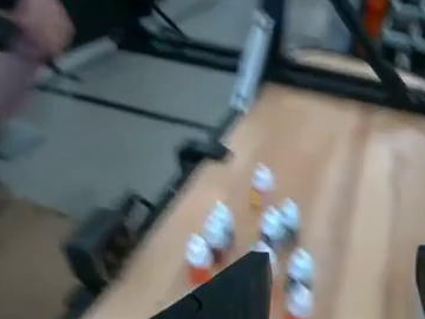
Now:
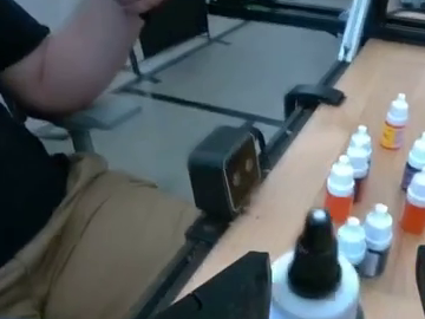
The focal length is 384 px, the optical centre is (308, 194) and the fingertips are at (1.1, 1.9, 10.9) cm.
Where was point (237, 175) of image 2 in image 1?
[109, 251]
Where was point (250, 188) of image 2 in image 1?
[128, 252]
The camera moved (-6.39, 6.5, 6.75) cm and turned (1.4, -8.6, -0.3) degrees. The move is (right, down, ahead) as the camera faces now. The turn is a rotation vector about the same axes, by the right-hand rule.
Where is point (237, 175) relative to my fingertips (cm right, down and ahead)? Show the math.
Match in image 1: (109, 251)
Lens distortion: small
Without the rotation = (109, 251) rotated by (-1.4, 8.6, 0.3) degrees = (176, 256)
Disparity in y = 256 - 175 = 81 px
Pixels from centre = 256 - 194 = 62 px
Depth = (focal length · move down - pixels from centre · move ahead) / disparity = (384 · 6.5 - 62 · 6.75) / 81 = (2496 - 418.5) / 81 = 2077.5 / 81 = 25.6 cm
Right of the camera = (x - centre x) · depth / focal length = (237 - 308) · 25.6 / 384 = -4.7 cm
Down from the camera = (y - centre y) · depth / focal length = (175 - 194) · 25.6 / 384 = -1.3 cm
Offset = (right, down, depth) - fingertips = (-4.7, -1.3, 25.6) - (1.1, 1.9, 10.9) = (-5.8, -3.2, 14.7) cm
Between the fingers? no
